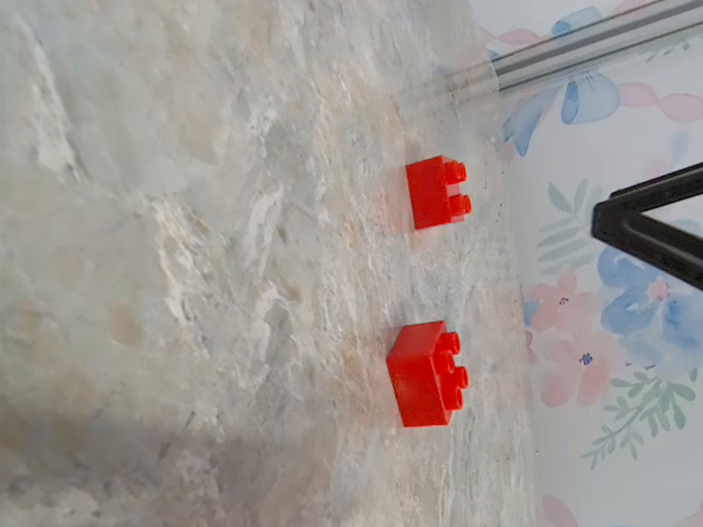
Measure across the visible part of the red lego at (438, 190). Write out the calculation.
Actual span ≈ 3.1 cm
Edge pixels: (434, 158), (444, 223)
Span in pixels = √((444 - 434)² + (223 - 158)²) = 66 px
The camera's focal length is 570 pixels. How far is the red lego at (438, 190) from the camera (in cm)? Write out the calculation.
Depth = focal length × actual span / span in pixels = 570 × 3.1 / 66 = 26.8 cm
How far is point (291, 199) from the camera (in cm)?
17.9
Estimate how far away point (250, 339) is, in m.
0.15
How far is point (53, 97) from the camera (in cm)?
10.2
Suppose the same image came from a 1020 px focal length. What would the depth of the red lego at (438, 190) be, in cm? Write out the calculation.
Depth = focal length × actual span / span in pixels = 1020 × 3.1 / 66 = 47.9 cm
